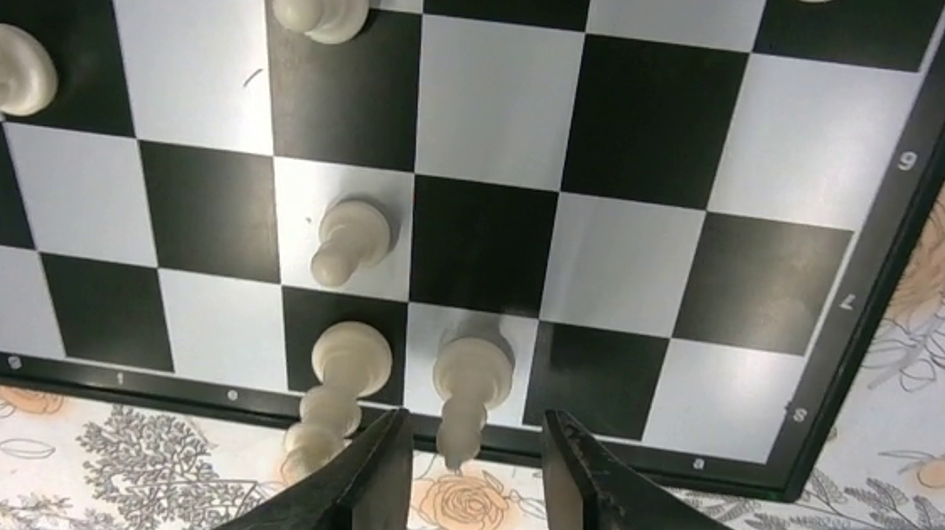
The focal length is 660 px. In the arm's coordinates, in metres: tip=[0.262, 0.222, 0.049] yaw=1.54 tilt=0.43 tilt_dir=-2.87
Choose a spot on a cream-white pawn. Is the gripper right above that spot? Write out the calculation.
Cream-white pawn: pixel (475, 371)
Going straight down, the gripper lands at: (472, 431)
Gap right in the image ~ -0.001 m
Gap up in the image ~ 0.008 m
Image right, in the arm's axes = (cos(yaw), sin(yaw)) = (cos(1.54), sin(1.54)) = (0.031, 1.000)
Image up, in the arm's axes = (-sin(yaw), cos(yaw)) = (-1.000, 0.031)
Move = gap right * image right + gap up * image up = -0.001 * (0.031, 1.000) + 0.008 * (-1.000, 0.031) = (-0.008, -0.001) m
Goal = tip + move = (0.262, 0.222) + (-0.008, -0.001) = (0.254, 0.221) m
Length of the move = sqrt((-0.008)**2 + (-0.001)**2) = 0.008 m
Lined up (within 0.02 m)? 0.008 < 0.02, so yes
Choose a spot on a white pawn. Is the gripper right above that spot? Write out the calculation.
White pawn: pixel (322, 0)
Going straight down, the gripper lands at: (472, 431)
Gap right in the image ~ -0.024 m
Gap up in the image ~ 0.086 m
Image right, in the arm's axes = (cos(yaw), sin(yaw)) = (cos(1.54), sin(1.54)) = (0.031, 1.000)
Image up, in the arm's axes = (-sin(yaw), cos(yaw)) = (-1.000, 0.031)
Move = gap right * image right + gap up * image up = -0.024 * (0.031, 1.000) + 0.086 * (-1.000, 0.031) = (-0.087, -0.021) m
Goal = tip + move = (0.262, 0.222) + (-0.087, -0.021) = (0.175, 0.201) m
Length of the move = sqrt((-0.087)**2 + (-0.021)**2) = 0.089 m
Lined up (within 0.02 m)? 0.089 >= 0.02, so no
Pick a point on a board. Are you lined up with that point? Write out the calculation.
Board: pixel (644, 165)
Going straight down, the gripper lands at: (472, 431)
Gap right in the image ~ 0.034 m
Gap up in the image ~ 0.055 m
Image right, in the arm's axes = (cos(yaw), sin(yaw)) = (cos(1.54), sin(1.54)) = (0.031, 1.000)
Image up, in the arm's axes = (-sin(yaw), cos(yaw)) = (-1.000, 0.031)
Move = gap right * image right + gap up * image up = 0.034 * (0.031, 1.000) + 0.055 * (-1.000, 0.031) = (-0.054, 0.036) m
Goal = tip + move = (0.262, 0.222) + (-0.054, 0.036) = (0.208, 0.258) m
Length of the move = sqrt((-0.054)**2 + 0.036**2) = 0.065 m
Lined up (within 0.02 m)? 0.065 >= 0.02, so no
